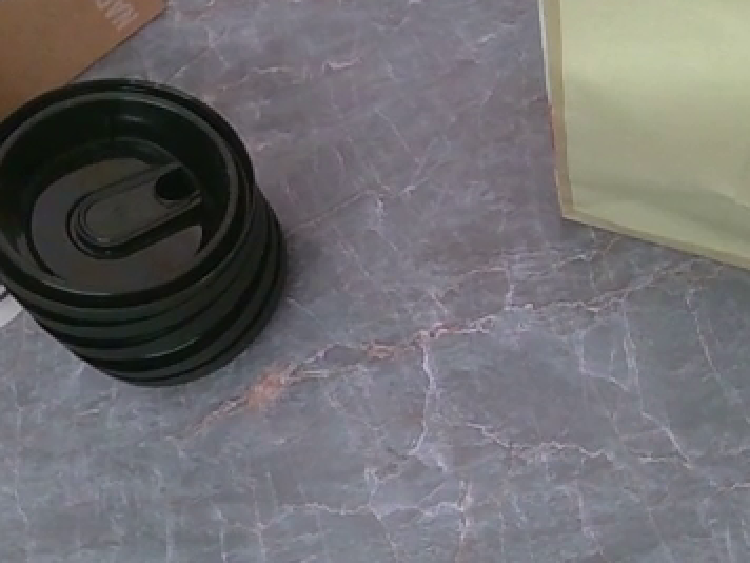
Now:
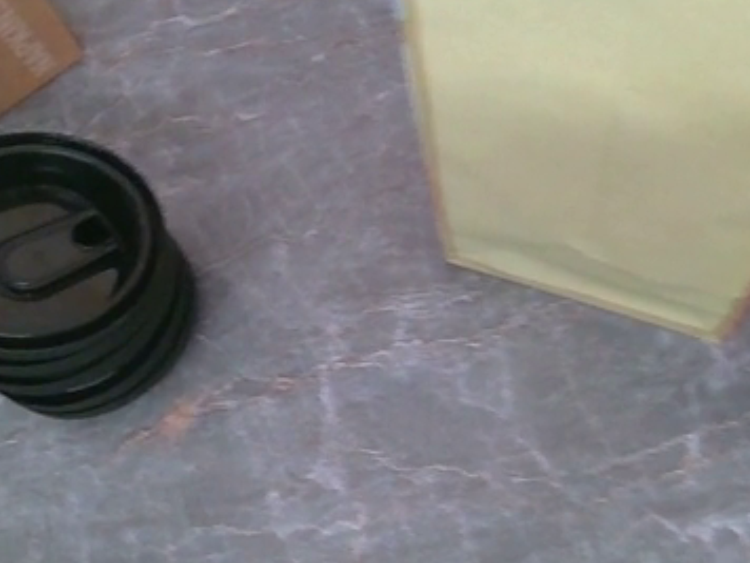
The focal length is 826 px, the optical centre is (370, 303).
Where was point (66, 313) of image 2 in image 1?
[149, 271]
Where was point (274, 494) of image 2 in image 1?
[372, 471]
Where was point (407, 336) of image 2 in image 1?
[518, 299]
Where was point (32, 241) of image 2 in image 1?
[114, 196]
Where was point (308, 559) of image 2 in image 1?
[409, 543]
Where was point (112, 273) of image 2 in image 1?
[197, 229]
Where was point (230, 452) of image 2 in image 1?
[323, 425]
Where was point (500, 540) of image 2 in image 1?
[625, 528]
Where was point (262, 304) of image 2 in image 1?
[356, 266]
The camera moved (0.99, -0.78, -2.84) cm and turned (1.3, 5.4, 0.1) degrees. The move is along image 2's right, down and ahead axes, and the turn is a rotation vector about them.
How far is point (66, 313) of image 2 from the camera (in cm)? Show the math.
In image 1: (149, 271)
Lens distortion: small
Corrected for the turn = (149, 271) rotated by (-1.3, -5.4, -0.1) degrees = (63, 290)
Disparity in y = 290 - 313 = -23 px
Pixels from centre = 290 - 303 = -13 px
Depth = (focal length * move down - pixels from centre * move ahead) / disparity = (826 * (-0.78) - (-13) * (-2.84)) / (-23) = (-644.28 - 36.92) / (-23) = -681.2 / (-23) = 29.6 cm
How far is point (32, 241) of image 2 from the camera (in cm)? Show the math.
In image 1: (114, 196)
Lens distortion: small
Corrected for the turn = (114, 196) rotated by (-1.3, -5.4, -0.1) degrees = (26, 212)
Disparity in y = 212 - 241 = -29 px
Pixels from centre = 212 - 303 = -91 px
Depth = (focal length * move down - pixels from centre * move ahead) / disparity = (826 * (-0.78) - (-91) * (-2.84)) / (-29) = (-644.28 - 258.44) / (-29) = -902.72 / (-29) = 31.1 cm
